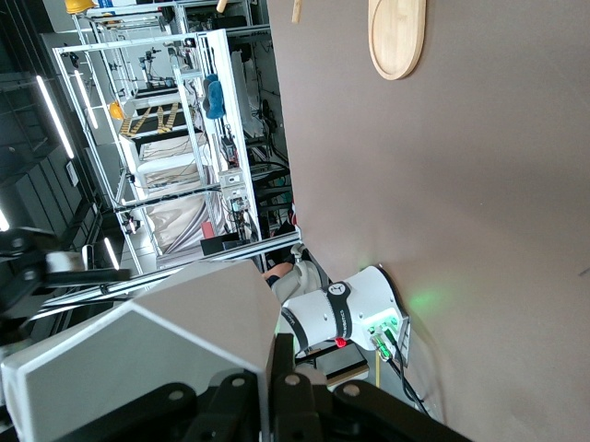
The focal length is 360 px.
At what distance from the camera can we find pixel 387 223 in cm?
76.7

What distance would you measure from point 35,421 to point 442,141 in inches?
21.71

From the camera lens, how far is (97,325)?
0.145m

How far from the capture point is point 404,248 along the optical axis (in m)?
0.730

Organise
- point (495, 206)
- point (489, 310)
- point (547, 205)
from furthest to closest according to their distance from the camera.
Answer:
1. point (489, 310)
2. point (495, 206)
3. point (547, 205)

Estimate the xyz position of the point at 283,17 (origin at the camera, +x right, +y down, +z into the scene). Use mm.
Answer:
(-41, -608, 1046)

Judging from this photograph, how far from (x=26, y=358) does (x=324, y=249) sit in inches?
44.31

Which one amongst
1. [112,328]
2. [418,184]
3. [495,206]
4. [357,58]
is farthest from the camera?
[357,58]

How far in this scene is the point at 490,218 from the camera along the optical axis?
1.593ft

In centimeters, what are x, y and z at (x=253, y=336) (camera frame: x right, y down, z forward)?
(-1.7, 4.5, 14.0)

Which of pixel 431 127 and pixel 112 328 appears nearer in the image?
pixel 112 328

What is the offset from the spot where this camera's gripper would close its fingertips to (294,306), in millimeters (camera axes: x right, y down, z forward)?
(4, 125, 622)

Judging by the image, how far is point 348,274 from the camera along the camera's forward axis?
1077mm

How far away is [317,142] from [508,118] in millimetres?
666

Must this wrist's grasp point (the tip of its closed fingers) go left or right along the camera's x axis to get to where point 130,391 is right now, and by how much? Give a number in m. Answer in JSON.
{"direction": "left", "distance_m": 0.062}

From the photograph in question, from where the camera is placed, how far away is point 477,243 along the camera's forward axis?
20.50 inches

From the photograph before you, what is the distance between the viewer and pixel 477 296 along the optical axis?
21.78 inches

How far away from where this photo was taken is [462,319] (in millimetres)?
603

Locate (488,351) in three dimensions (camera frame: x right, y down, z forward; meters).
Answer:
(0.302, 0.204, 0.560)

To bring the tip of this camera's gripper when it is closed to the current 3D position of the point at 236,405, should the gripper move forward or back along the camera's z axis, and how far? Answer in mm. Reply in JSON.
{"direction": "back", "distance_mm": 62}

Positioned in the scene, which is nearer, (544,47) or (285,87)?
(544,47)

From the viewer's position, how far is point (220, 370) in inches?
6.05

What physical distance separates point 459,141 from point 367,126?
269mm

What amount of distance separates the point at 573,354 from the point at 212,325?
1.529ft

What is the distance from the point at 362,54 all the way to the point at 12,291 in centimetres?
66.0

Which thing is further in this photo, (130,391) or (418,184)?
(418,184)

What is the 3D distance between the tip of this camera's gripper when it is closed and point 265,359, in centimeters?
3.4
